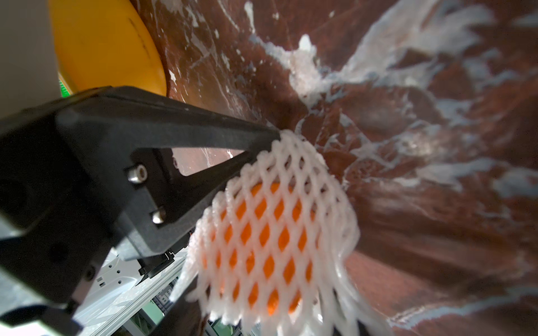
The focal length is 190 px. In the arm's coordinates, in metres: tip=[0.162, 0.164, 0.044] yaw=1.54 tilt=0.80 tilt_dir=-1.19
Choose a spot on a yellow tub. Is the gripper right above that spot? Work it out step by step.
Yellow tub: at (105, 48)
Going straight down, the gripper lands at: (310, 220)
Error right in the picture: about -0.147 m
Error up in the picture: about 0.071 m
Picture right, in the arm's axes = (cos(yaw), sin(yaw)) = (cos(1.54), sin(1.54)) = (0.031, 1.000)
Picture up, in the arm's axes = (-sin(yaw), cos(yaw)) = (-1.000, 0.031)
Move = error right * picture right + error up * picture up = -0.147 * (0.031, 1.000) + 0.071 * (-1.000, 0.031) = (-0.076, -0.145) m
Target = tip + move = (0.162, 0.164) + (-0.076, -0.145) = (0.086, 0.019) m
Length of the move = sqrt((-0.076)^2 + (-0.145)^2) = 0.164 m
Lined up (within 0.02 m)? 0.164 >= 0.02, so no
